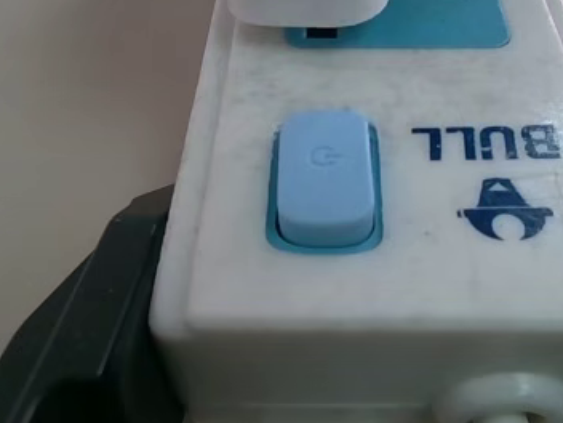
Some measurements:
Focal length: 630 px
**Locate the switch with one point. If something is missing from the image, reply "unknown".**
x=327, y=183

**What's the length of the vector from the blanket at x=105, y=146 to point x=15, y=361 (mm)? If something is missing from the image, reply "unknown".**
unknown

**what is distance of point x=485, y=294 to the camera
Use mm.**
Estimated at 66 millimetres.

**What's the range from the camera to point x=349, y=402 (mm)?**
About 78 millimetres.

